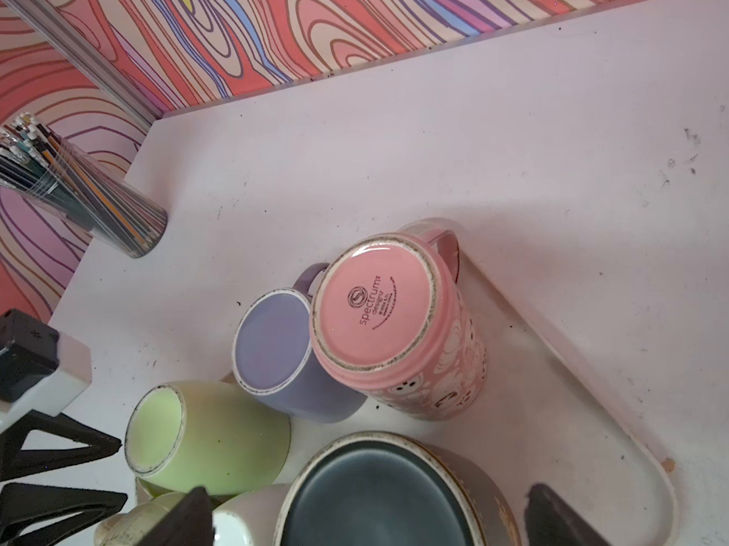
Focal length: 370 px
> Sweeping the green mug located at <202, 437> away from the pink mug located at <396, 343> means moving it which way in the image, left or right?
Left.
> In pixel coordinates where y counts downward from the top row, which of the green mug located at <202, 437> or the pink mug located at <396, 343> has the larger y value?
The green mug.
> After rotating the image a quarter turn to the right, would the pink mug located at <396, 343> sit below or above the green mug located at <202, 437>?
Below.
